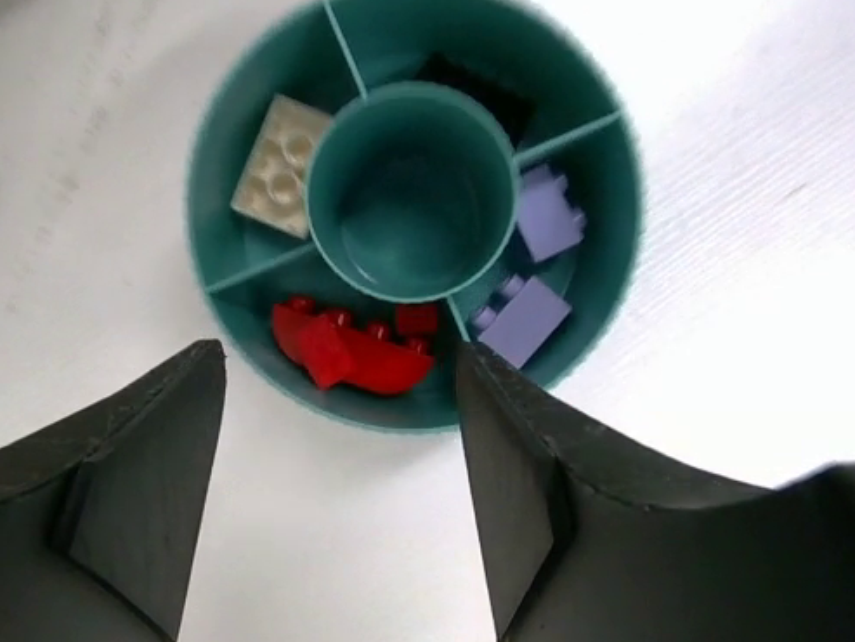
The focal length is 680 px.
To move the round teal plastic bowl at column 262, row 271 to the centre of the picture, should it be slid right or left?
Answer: Right.
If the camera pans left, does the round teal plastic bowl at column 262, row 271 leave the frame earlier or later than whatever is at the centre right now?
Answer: Later.
